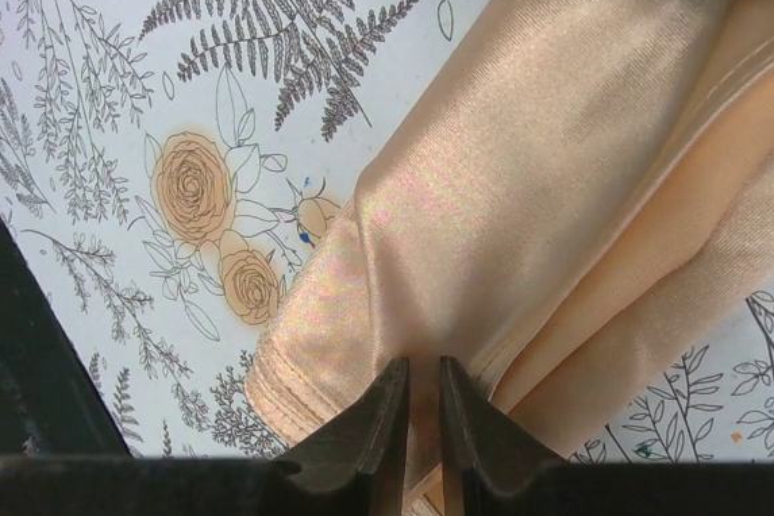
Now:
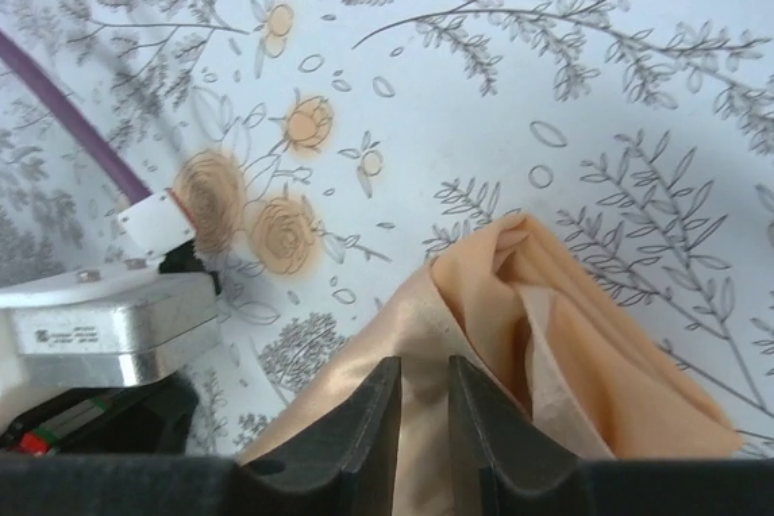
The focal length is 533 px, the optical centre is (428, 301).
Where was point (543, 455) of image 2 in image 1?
on the gripper
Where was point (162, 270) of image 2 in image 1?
out of view
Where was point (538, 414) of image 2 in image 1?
moved
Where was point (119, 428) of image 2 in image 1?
out of view
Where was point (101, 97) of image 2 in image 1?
out of view
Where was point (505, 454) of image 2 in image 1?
on the gripper
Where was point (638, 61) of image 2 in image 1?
out of view
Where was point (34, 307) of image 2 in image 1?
out of view
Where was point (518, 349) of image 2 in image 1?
moved
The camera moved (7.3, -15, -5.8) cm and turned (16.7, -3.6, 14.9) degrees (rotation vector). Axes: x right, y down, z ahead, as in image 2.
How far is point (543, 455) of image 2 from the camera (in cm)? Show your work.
Match in image 1: it moves with the camera, so can't triangulate
Estimated depth ≈ 8.0 cm
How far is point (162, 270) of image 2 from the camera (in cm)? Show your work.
Match in image 1: out of view, so can't triangulate
Estimated depth ≈ 16.5 cm
